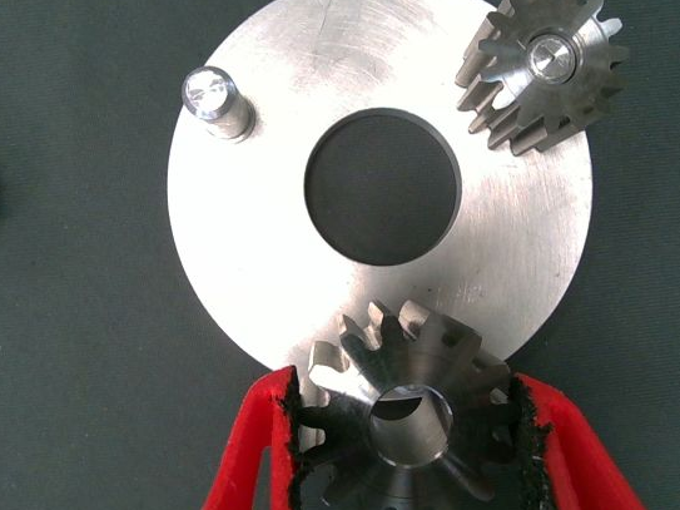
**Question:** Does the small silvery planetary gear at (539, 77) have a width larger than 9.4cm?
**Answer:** No

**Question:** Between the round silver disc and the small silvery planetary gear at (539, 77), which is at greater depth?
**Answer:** round silver disc

